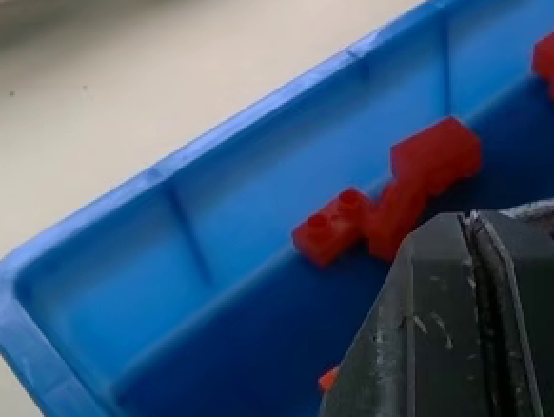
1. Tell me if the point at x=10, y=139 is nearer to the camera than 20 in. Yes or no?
yes
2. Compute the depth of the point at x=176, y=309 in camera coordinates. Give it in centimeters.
The camera is 24.1 cm from the point at x=176, y=309.
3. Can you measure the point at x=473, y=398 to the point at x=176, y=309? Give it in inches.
I get 7.4 in.
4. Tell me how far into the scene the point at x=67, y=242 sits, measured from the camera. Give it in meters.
I'd say 0.205 m.
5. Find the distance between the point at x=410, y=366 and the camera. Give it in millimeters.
Estimated at 64 mm.
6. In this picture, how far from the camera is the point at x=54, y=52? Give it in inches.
Depth: 14.4 in.
